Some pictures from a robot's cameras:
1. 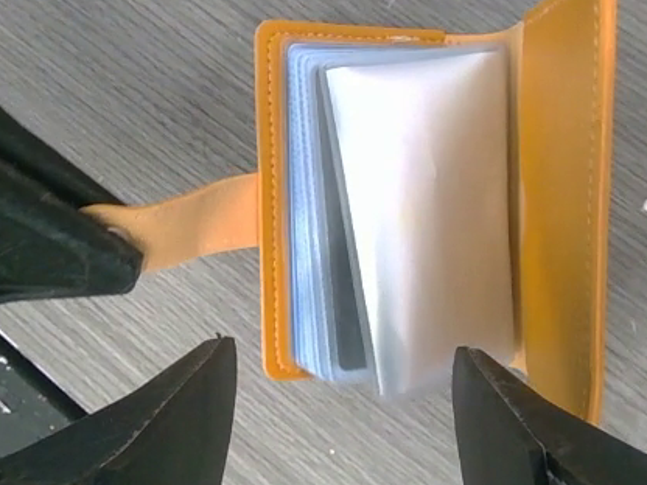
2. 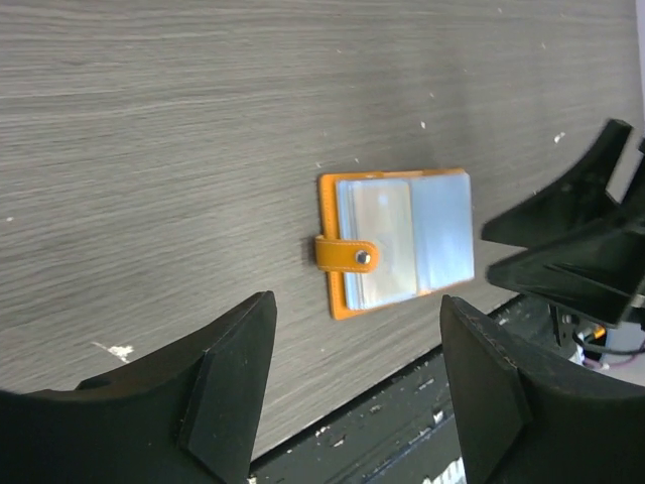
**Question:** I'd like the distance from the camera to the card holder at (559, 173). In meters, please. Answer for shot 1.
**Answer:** about 0.154 m

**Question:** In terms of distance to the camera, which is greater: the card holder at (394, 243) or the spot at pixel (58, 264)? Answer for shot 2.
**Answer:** the card holder at (394, 243)

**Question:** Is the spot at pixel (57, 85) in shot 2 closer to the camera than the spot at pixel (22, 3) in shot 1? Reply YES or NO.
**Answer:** YES

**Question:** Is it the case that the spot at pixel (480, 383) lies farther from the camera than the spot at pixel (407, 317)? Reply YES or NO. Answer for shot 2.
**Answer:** NO

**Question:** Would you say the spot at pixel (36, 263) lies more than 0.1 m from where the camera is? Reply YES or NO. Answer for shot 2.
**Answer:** YES

